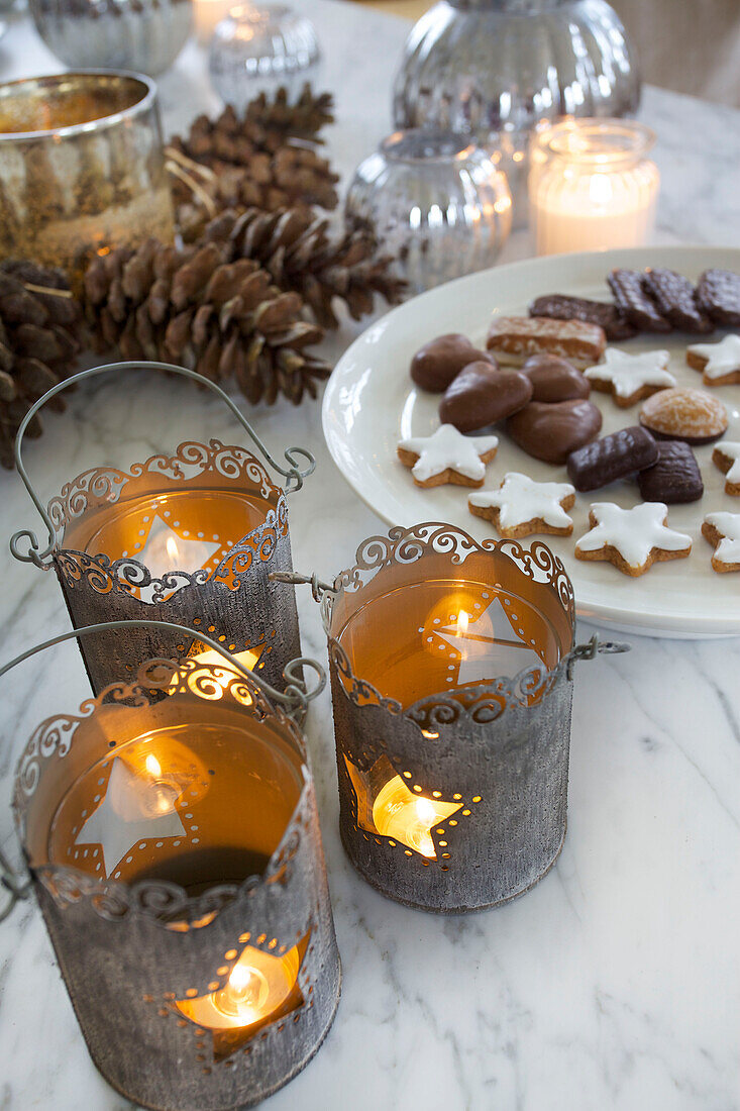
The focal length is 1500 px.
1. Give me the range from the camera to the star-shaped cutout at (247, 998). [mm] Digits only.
427
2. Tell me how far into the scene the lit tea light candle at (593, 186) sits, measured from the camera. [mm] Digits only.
695
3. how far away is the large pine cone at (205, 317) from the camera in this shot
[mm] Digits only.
610
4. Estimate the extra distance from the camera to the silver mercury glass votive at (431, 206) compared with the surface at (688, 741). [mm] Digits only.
166
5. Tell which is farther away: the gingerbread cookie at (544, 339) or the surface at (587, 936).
gingerbread cookie at (544, 339)
